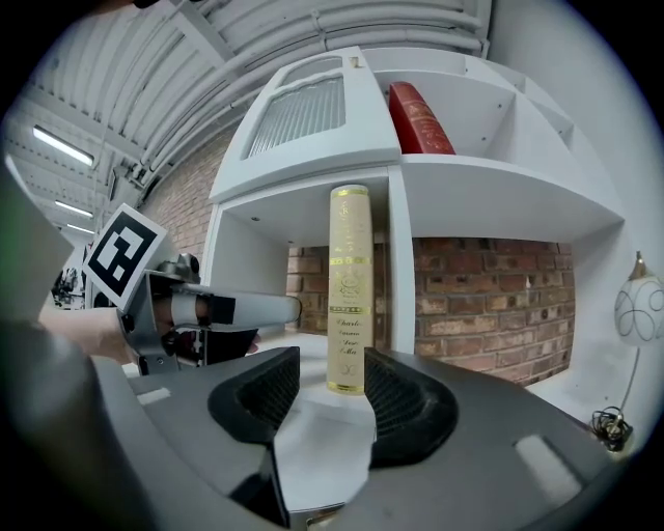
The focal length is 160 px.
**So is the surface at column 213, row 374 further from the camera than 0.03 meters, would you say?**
Yep

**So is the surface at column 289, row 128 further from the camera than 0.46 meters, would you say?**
Nope

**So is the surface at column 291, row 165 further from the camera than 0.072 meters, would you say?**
Yep

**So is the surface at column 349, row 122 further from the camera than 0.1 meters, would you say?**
Yep

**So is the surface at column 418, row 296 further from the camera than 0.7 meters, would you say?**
Nope

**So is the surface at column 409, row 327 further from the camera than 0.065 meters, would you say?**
Yep

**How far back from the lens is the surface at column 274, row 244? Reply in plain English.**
I'd estimate 0.365 meters.

